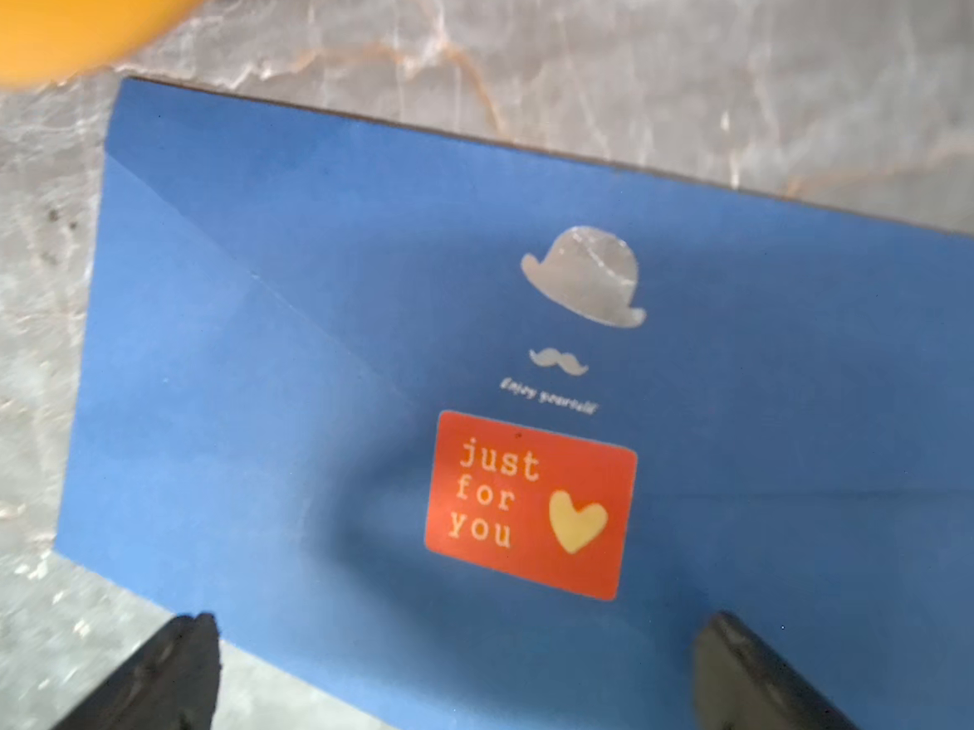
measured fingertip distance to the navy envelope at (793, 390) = 6.9cm
